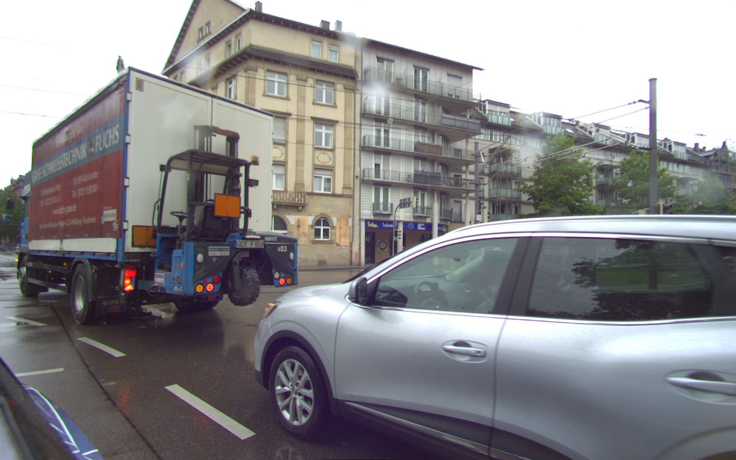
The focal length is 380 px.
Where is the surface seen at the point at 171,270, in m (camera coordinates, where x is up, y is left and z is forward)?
(-0.56, 2.62, 5.25)

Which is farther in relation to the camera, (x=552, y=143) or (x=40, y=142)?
(x=552, y=143)

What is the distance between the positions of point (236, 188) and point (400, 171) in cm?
2841

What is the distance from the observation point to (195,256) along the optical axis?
16.0 ft

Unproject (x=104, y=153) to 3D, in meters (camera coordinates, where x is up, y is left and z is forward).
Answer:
(1.13, 4.00, 5.94)

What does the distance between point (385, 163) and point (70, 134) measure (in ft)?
90.2

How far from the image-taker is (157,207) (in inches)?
219

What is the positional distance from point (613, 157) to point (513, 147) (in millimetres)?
18851

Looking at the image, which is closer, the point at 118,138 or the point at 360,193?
the point at 118,138

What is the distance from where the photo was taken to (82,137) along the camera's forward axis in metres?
6.70

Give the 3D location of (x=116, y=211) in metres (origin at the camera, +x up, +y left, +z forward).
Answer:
(0.24, 3.57, 5.55)

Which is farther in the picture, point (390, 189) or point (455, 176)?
point (455, 176)

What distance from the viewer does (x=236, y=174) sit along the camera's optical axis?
6362 mm

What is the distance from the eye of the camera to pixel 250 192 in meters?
6.88

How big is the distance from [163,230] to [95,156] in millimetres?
2147

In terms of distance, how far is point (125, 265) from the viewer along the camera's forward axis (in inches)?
248

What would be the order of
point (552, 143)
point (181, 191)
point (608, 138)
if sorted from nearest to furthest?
point (181, 191) → point (608, 138) → point (552, 143)

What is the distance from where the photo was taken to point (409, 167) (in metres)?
34.4

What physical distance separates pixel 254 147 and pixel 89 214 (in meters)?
2.89

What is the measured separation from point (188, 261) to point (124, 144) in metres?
2.02

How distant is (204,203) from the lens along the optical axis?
491 cm

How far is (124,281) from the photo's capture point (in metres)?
5.88

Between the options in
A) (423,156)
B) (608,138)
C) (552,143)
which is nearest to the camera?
(608,138)
